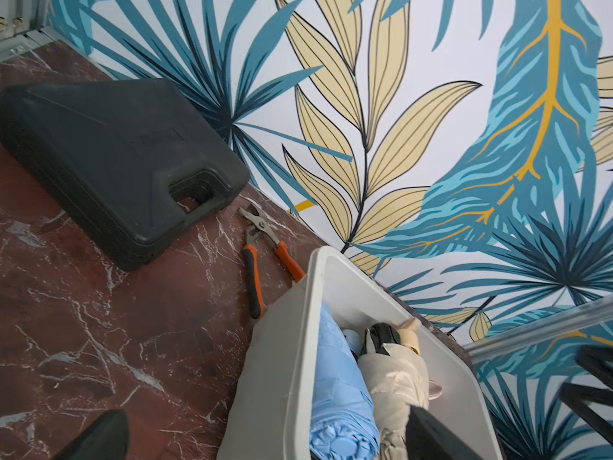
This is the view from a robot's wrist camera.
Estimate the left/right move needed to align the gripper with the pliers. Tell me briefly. From here, 0.2 inches to the left.
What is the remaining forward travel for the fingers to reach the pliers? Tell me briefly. 15.3 inches or so.
